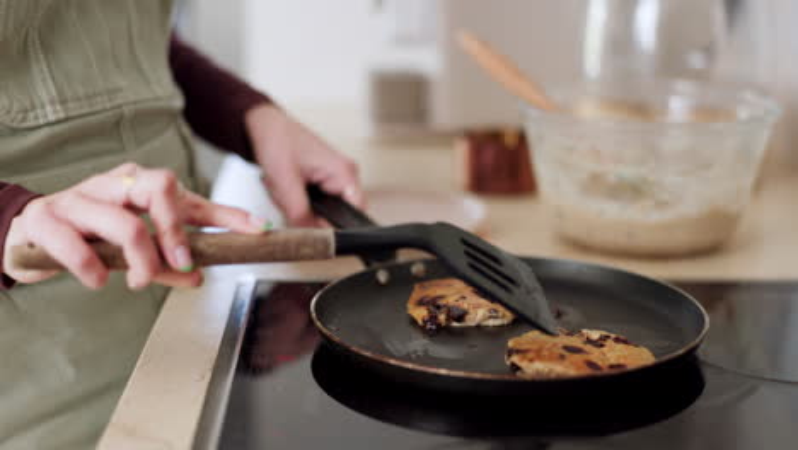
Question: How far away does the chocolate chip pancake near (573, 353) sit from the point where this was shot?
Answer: Around 85.8 cm

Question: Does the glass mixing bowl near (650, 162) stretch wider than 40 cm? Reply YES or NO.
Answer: NO

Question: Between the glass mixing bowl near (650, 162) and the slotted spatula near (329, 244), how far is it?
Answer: Around 37.6 cm

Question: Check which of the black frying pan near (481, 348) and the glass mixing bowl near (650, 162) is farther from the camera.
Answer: The glass mixing bowl

